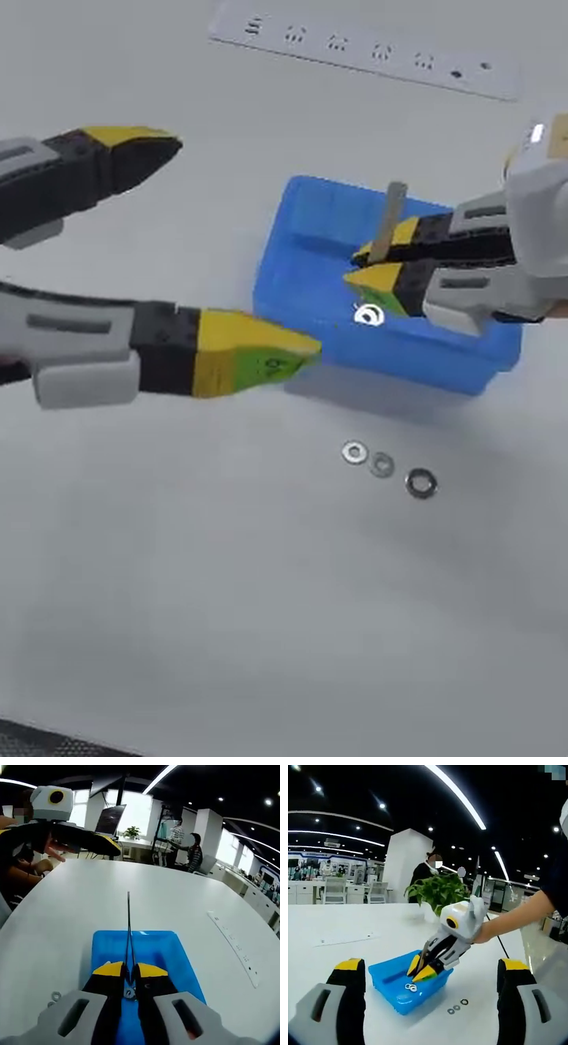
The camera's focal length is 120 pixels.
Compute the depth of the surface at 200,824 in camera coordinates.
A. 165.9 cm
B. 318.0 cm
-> B.
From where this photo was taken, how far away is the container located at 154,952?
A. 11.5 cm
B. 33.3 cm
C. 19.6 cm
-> C.
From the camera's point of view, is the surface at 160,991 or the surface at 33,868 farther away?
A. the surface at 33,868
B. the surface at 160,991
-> A.
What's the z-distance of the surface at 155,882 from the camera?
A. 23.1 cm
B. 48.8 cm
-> B.
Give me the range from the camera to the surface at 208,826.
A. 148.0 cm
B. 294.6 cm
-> B.
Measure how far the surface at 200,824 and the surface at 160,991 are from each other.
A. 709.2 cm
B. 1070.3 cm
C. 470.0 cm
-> C.
